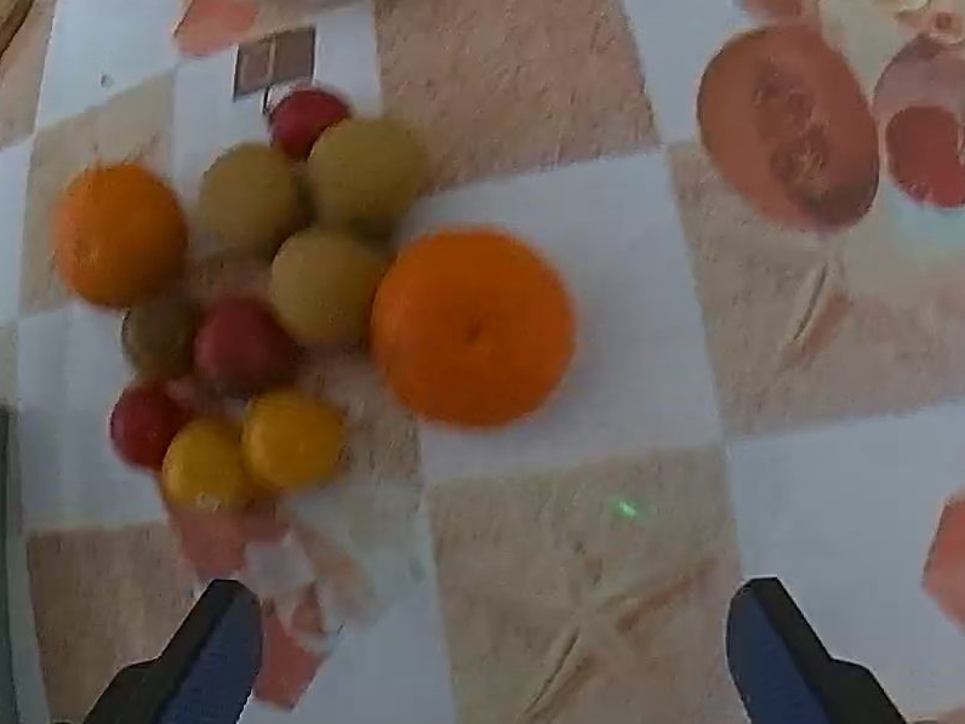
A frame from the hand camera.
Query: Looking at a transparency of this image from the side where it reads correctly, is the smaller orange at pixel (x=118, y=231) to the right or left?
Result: Left
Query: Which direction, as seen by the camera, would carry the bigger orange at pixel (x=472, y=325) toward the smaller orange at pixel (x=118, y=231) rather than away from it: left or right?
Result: Left
